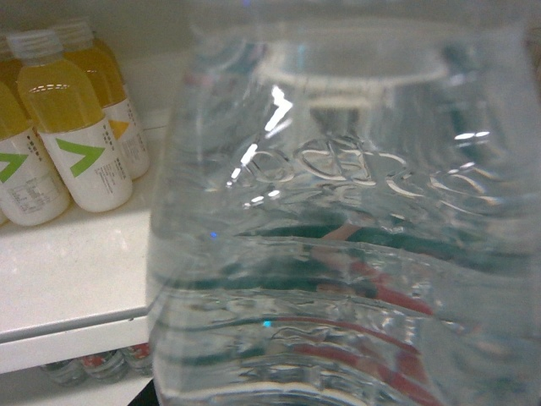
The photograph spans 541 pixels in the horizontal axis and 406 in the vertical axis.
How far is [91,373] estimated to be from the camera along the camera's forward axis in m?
0.50

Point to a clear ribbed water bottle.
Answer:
(355, 236)

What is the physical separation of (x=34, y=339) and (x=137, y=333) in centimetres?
7.8

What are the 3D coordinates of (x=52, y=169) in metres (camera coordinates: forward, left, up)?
(0.373, 0.249, 0.047)

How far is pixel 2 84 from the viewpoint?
330 millimetres

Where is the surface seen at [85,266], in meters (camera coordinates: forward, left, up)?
(0.324, 0.184, -0.053)

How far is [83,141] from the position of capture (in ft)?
1.11

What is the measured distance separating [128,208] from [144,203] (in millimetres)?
20

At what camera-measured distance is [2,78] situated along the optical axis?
1.094 ft

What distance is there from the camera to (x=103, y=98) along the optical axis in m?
0.37

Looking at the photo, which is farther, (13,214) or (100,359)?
(100,359)

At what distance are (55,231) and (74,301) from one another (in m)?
0.13

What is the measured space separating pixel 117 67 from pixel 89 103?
80 millimetres

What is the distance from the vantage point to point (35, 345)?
270 millimetres

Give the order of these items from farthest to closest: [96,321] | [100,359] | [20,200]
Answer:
1. [100,359]
2. [20,200]
3. [96,321]

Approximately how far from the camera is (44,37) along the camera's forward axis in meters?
0.30

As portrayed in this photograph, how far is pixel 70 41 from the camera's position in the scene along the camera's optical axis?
0.34m

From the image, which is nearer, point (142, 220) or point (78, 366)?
point (142, 220)
